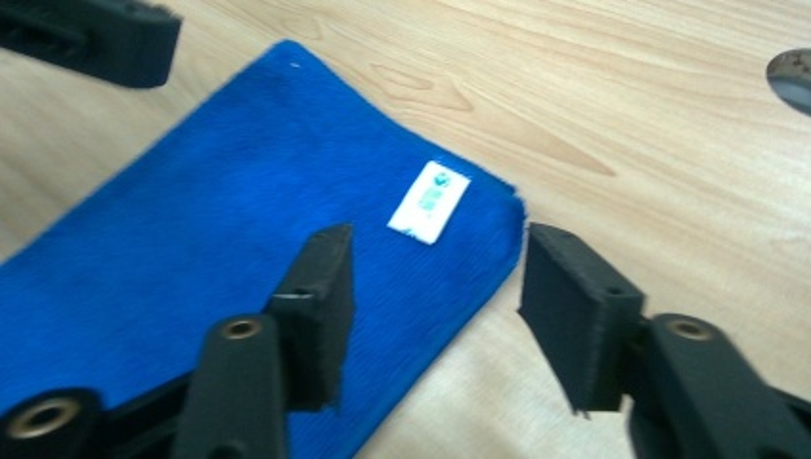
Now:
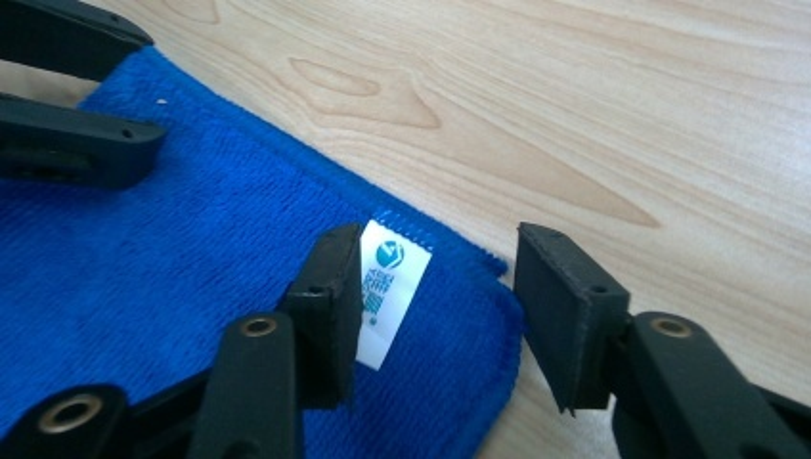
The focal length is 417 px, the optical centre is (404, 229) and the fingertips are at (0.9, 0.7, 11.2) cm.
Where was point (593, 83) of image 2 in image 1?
[577, 89]
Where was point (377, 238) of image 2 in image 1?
[434, 171]
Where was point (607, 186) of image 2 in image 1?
[582, 150]
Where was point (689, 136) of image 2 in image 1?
[639, 124]
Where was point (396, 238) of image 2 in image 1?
[446, 171]
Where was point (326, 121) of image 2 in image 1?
[395, 103]
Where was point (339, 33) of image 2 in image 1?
[404, 50]
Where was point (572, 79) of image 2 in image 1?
[563, 86]
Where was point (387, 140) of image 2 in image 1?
[436, 116]
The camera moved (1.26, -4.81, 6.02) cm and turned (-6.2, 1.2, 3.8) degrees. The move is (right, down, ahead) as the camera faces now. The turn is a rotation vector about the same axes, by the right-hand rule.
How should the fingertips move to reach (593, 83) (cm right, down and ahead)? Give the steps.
Same point in image 1: (577, 89)
Lens distortion: small
With the camera's turn undone = (577, 89) rotated by (6.2, -1.2, -3.8) degrees = (563, 27)
Shift in y = 27 - 83 = -56 px
Pixels from centre = 27 - 229 = -202 px
Depth = (focal length * move down - pixels from centre * move ahead) / shift = (417 * (-4.81) - (-202) * 6.02) / (-56) = (-2005.77 - (-1216.04)) / (-56) = -789.73 / (-56) = 14.1 cm
Right of the camera = (x - centre x) * depth / focal length = (593 - 404) * 14.1 / 417 = 6.4 cm
Down from the camera = (y - centre y) * depth / focal length = (83 - 229) * 14.1 / 417 = -4.9 cm
Offset = (right, down, depth) - fingertips = (6.4, -4.9, 14.1) - (0.9, 0.7, 11.2) = (5.5, -5.6, 2.9) cm
Between the fingers? no
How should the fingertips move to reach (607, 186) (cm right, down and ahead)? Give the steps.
Same point in image 1: (582, 150)
Lens distortion: small
With the camera's turn undone = (582, 150) rotated by (6.2, -1.2, -3.8) degrees = (569, 91)
Shift in y = 91 - 186 = -95 px
Pixels from centre = 91 - 229 = -138 px
Depth = (focal length * move down - pixels from centre * move ahead) / shift = (417 * (-4.81) - (-138) * 6.02) / (-95) = (-2005.77 - (-830.76)) / (-95) = -1175.01 / (-95) = 12.4 cm
Right of the camera = (x - centre x) * depth / focal length = (607 - 404) * 12.4 / 417 = 6.0 cm
Down from the camera = (y - centre y) * depth / focal length = (186 - 229) * 12.4 / 417 = -1.3 cm
Offset = (right, down, depth) - fingertips = (6.0, -1.3, 12.4) - (0.9, 0.7, 11.2) = (5.1, -2.0, 1.2) cm
Between the fingers? no
